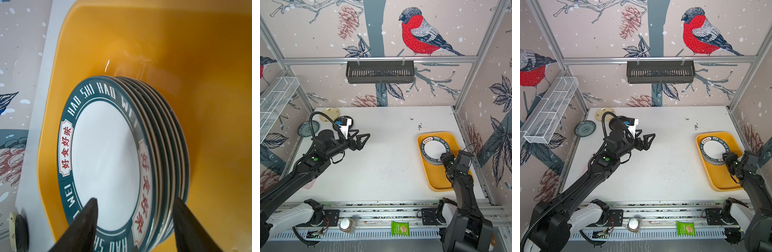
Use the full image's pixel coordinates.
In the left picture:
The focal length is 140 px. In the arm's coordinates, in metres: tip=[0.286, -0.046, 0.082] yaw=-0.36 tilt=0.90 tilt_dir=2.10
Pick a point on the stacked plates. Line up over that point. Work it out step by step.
Stacked plates: at (108, 153)
Spot straight below the gripper: (146, 197)
Offset right in the picture: about -0.056 m
Offset up in the picture: about 0.024 m
Picture right, in the arm's axes = (cos(yaw), sin(yaw)) = (cos(-0.36), sin(-0.36)) = (0.936, -0.352)
Picture up, in the arm's axes = (-sin(yaw), cos(yaw)) = (0.352, 0.936)
Move = offset right * picture right + offset up * picture up = -0.056 * (0.936, -0.352) + 0.024 * (0.352, 0.936) = (-0.044, 0.042) m
Target = tip + move = (0.286, -0.046) + (-0.044, 0.042) = (0.242, -0.004) m
Length of the move = sqrt((-0.044)^2 + 0.042^2) = 0.061 m
Lined up before the move (within 0.02 m)? 0.061 >= 0.02, so no
